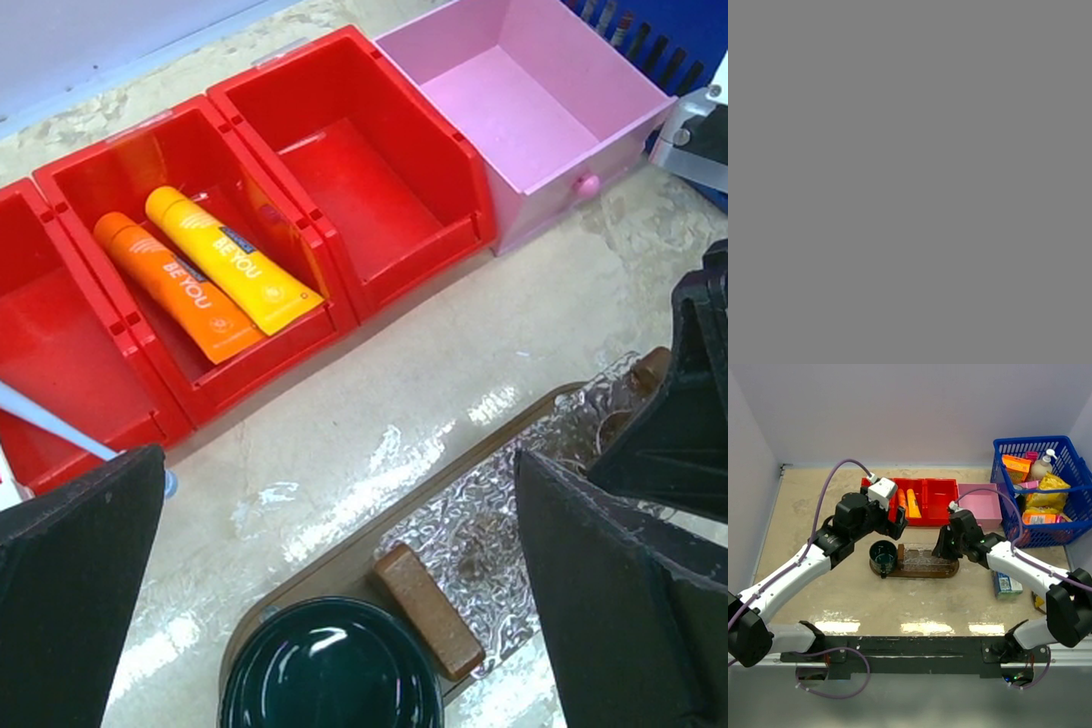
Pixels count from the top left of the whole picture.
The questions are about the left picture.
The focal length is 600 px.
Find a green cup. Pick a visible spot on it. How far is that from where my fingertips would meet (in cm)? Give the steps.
Where the fingertips would meet: pixel (336, 463), depth: about 14.8 cm
Green cup: pixel (331, 667), depth: about 29.8 cm
Ahead = object depth - fingertip depth = 29.8 - 14.8 = 15.0 cm
Right of the fingertips: about -1.1 cm
Down from the fingertips: about 12.7 cm
Total distance = sqrt(ahead^2 + right^2 + down^2) = sqrt(15.0^2 + (-1.1)^2 + 12.7^2) = 19.7 cm
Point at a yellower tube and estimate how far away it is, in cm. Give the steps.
Pixel: (234, 257)
Edge pixels: (211, 280), (243, 239)
Size in the image = sqrt((243 - 211)^2 + (280 - 239)^2) = 52 px
True size: about 3.4 cm
Distance = focal length * true size / size in the image = 600 * 3.4 / 52 = 39.2 cm
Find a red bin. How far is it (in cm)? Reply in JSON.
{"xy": [361, 193], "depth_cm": 46.0}
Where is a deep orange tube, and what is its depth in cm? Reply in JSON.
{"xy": [169, 289], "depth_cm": 37.4}
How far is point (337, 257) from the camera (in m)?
0.362
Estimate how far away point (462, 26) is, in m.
0.479
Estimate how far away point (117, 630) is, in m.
0.119
